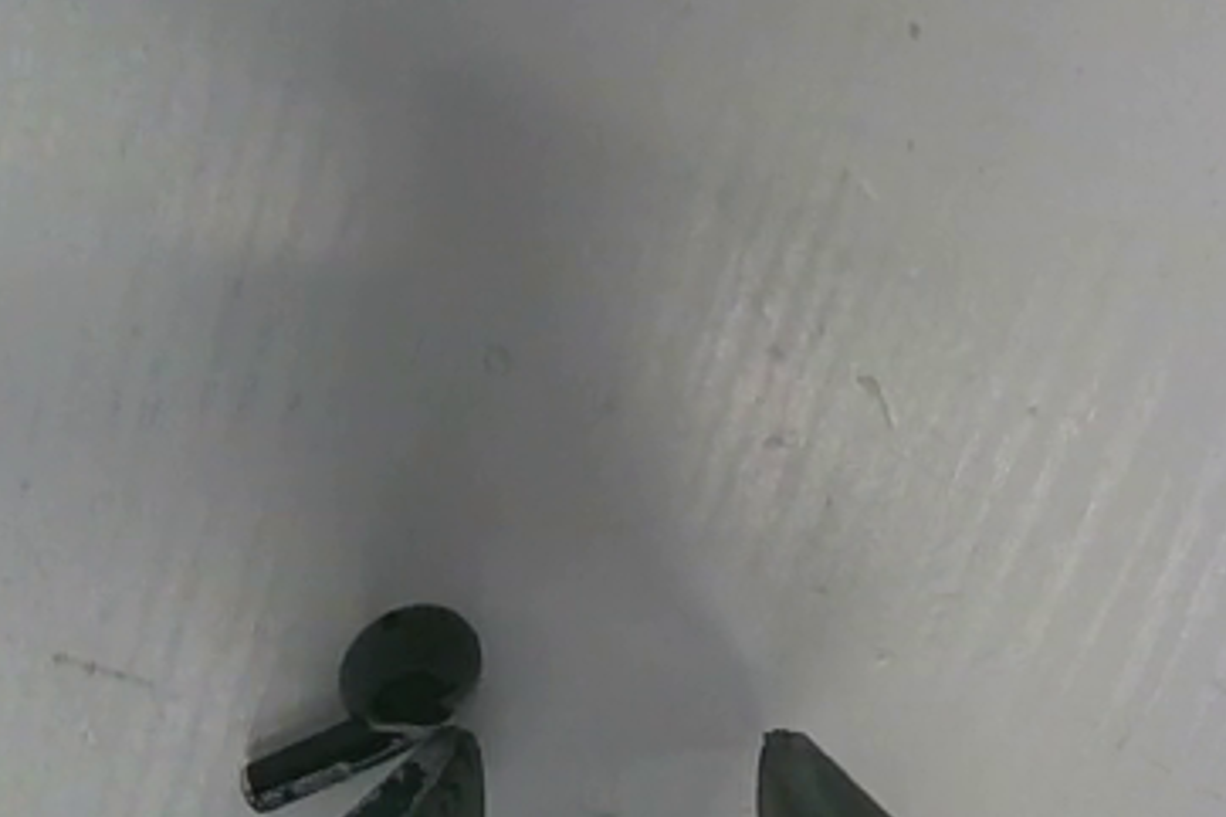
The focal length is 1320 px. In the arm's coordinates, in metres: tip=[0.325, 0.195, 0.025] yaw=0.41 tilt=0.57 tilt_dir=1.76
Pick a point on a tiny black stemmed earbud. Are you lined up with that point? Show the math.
Tiny black stemmed earbud: pixel (408, 676)
Spot straight below the gripper: (615, 735)
Offset right in the picture ≈ -0.024 m
Offset up in the picture ≈ 0.010 m
Picture right, in the arm's axes = (cos(yaw), sin(yaw)) = (cos(0.41), sin(0.41)) = (0.917, 0.399)
Picture up, in the arm's axes = (-sin(yaw), cos(yaw)) = (-0.399, 0.917)
Move = offset right × picture right + offset up × picture up = -0.024 × (0.917, 0.399) + 0.010 × (-0.399, 0.917) = (-0.026, 0.000) m
New position = tip + move = (0.325, 0.195) + (-0.026, 0.000) = (0.299, 0.195) m
Length of the move = √((-0.026)² + 0.000²) = 0.026 m
Lined up (within 0.02 m)? 0.026 ≥ 0.02, so no
